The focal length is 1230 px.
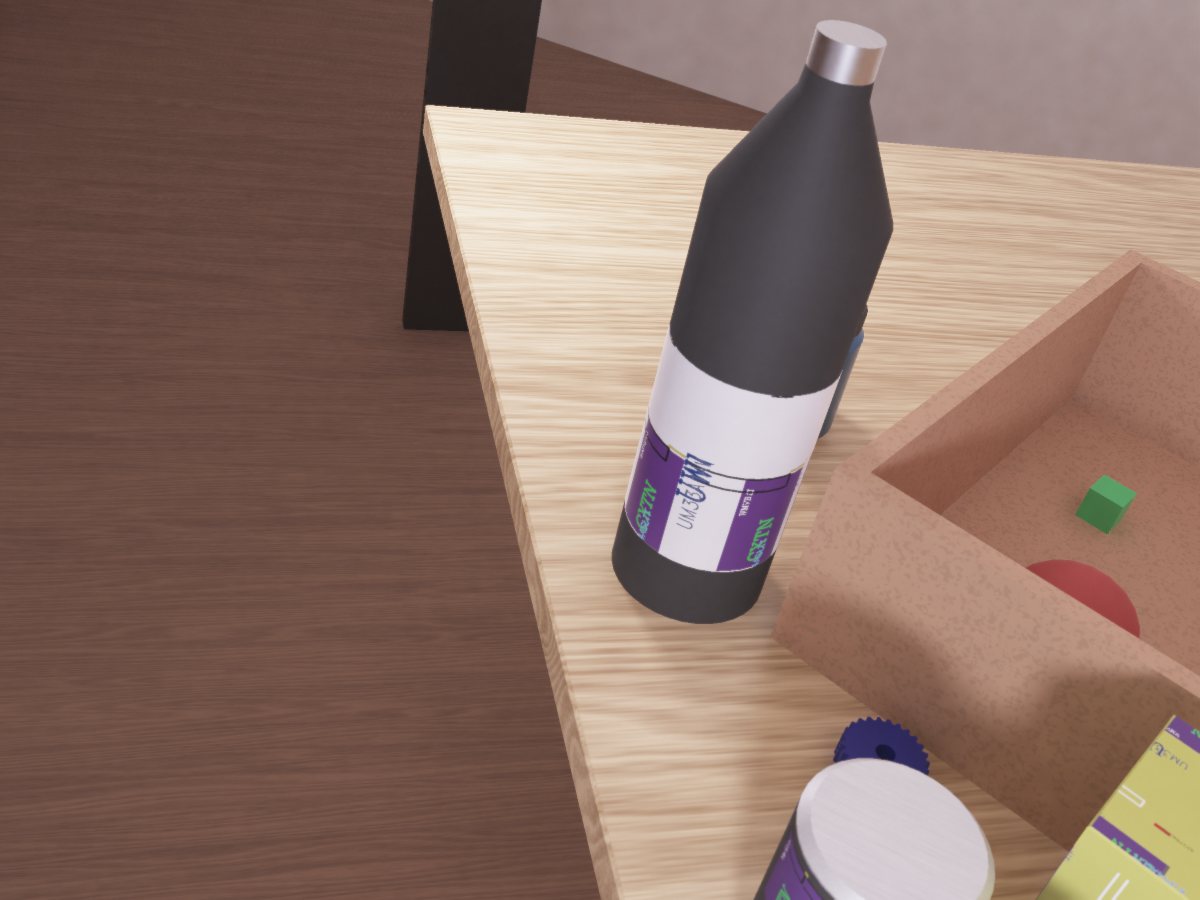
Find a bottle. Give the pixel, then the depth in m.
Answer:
(758, 339), 0.557 m

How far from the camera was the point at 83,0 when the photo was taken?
3.541m

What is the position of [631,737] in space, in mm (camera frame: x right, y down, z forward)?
(15, 140, 600)

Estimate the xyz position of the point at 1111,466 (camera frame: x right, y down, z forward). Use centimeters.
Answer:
(35.6, 1.2, 85.9)

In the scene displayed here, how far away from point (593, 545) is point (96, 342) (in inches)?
74.12

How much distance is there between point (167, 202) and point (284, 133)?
0.471 m

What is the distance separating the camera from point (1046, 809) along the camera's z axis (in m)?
0.593

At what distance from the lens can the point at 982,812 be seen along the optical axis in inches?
23.75

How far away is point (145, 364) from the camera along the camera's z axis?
2.288m

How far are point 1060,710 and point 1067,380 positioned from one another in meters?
0.368

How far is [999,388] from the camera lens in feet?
2.362

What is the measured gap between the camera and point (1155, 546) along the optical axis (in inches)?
31.29

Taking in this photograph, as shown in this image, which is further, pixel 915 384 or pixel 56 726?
pixel 56 726

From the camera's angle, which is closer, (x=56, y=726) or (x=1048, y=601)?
(x=1048, y=601)

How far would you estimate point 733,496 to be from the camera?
61.3 centimetres

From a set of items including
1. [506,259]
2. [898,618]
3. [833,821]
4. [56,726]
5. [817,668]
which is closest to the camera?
[833,821]

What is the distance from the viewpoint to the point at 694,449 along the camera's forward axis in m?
0.603

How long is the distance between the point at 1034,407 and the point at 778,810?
0.381 m
